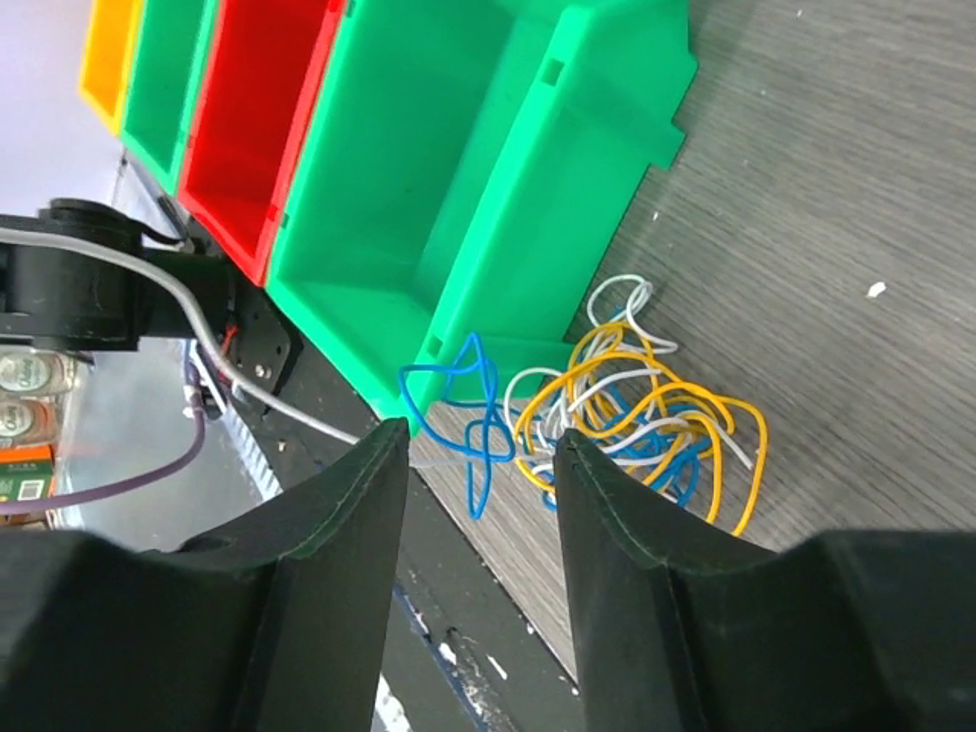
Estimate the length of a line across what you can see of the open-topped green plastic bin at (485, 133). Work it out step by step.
Physical span ≈ 13.0 cm
Edges: (307, 139), (614, 232)
Span in the image = √((614 − 307)² + (232 − 139)²) = 321 px
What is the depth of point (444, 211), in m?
0.297
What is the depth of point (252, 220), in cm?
32.4
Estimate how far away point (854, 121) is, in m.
0.184
